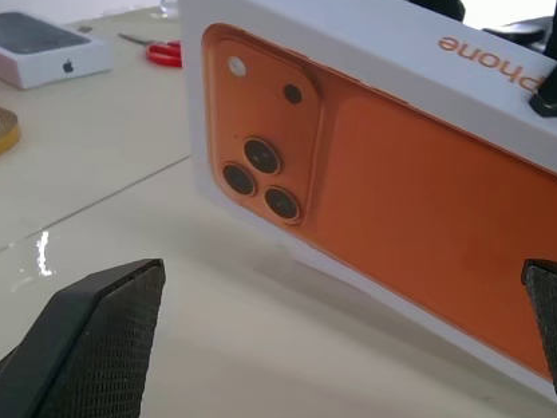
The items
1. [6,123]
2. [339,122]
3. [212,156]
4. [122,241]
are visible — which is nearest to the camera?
[339,122]

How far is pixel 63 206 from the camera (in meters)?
0.31

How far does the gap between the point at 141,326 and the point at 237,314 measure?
14.8 cm

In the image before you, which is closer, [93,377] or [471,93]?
[93,377]

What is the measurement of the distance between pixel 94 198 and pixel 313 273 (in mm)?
145

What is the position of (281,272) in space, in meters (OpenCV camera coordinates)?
(0.002, 0.032, 0.261)

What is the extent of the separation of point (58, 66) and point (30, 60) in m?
0.03

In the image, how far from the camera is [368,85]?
15.1 centimetres

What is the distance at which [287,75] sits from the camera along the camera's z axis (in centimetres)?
16.9

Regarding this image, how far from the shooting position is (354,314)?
23.7 centimetres

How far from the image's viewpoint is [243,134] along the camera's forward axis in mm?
199

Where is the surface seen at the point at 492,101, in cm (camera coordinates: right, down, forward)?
(5.3, -2.7, 13.1)

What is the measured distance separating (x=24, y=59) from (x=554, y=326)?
19.41 inches

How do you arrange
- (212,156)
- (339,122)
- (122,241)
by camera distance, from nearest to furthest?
(339,122), (212,156), (122,241)

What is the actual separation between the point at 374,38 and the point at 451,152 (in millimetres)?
38

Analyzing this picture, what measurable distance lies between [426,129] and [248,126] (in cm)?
7.0

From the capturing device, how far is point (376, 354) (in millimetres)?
216

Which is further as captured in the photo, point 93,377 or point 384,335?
point 384,335

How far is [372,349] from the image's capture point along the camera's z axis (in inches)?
8.61

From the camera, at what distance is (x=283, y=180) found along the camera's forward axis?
7.89 inches

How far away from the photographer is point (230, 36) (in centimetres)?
17.6

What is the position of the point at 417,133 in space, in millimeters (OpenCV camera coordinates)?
(40, -22, 151)

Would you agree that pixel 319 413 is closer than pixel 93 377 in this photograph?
No
